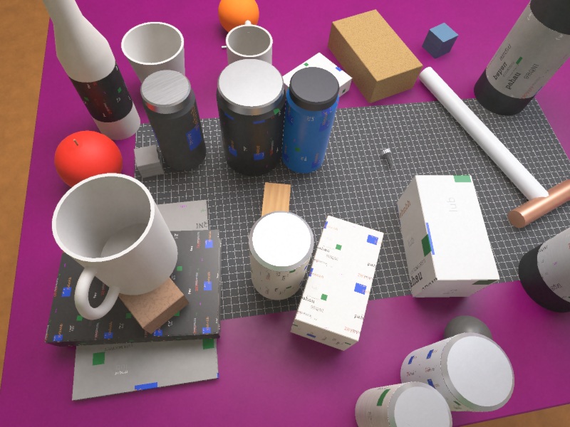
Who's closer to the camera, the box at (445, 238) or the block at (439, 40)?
The box
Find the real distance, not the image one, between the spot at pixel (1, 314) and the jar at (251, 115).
1.311 m
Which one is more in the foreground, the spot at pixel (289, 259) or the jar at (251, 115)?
The spot at pixel (289, 259)
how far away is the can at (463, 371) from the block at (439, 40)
0.548 m
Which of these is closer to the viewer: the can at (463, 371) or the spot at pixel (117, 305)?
The can at (463, 371)
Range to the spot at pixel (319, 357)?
0.460 m
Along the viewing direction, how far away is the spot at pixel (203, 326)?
0.428 m
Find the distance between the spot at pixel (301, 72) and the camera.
0.457 m
